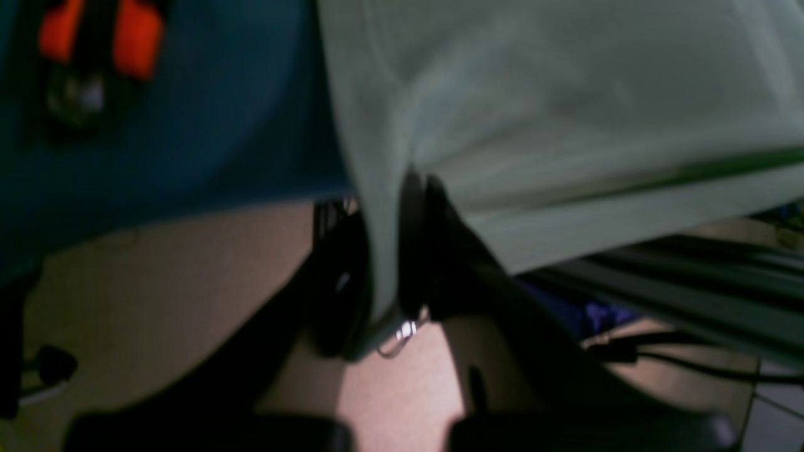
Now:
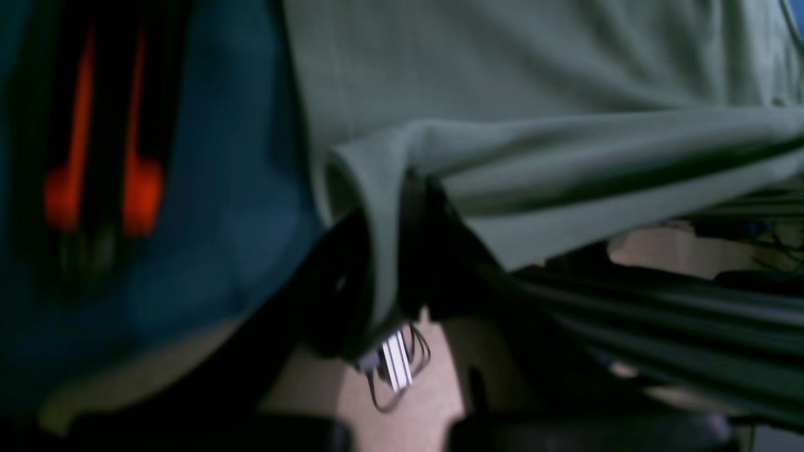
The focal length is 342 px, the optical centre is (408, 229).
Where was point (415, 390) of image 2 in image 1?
[417, 340]
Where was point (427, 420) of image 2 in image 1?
[428, 373]
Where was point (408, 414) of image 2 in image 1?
[409, 361]
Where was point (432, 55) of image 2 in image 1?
out of view
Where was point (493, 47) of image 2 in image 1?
out of view
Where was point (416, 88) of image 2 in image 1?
out of view
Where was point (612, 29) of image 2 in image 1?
out of view
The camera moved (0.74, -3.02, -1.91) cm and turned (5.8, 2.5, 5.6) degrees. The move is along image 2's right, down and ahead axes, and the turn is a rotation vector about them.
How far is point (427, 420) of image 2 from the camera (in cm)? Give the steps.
Same point in image 1: (428, 373)
Lens distortion: small
Corrected for the turn = (428, 373) rotated by (-5.8, -2.5, -5.6) degrees = (430, 413)
Parallax in y = 413 - 420 = -7 px, too small to triangulate
Depth ~ 99.2 cm
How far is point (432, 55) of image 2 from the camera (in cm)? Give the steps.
Same point in image 1: out of view, so can't triangulate
Depth ~ 17.1 cm
